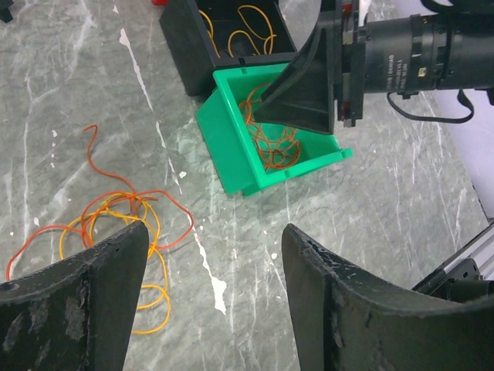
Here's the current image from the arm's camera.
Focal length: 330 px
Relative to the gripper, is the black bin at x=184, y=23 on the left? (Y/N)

Y.

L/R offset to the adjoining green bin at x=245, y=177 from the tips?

2.3 centimetres to the right.

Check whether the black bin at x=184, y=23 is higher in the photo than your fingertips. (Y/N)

Y.

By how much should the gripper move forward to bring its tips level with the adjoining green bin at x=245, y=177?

Roughly 14.0 centimetres.

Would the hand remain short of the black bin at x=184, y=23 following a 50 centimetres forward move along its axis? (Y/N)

N.

